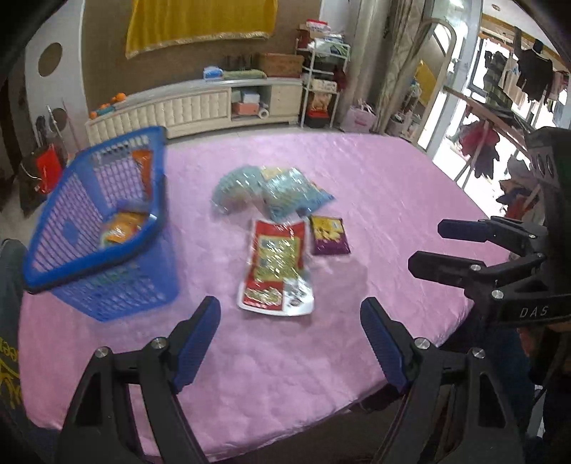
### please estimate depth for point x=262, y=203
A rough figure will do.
0.31 m.

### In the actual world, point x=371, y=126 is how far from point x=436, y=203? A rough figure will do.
1.54 m.

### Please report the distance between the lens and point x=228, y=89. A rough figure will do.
1.20 m.

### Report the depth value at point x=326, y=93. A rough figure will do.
1.43 m.

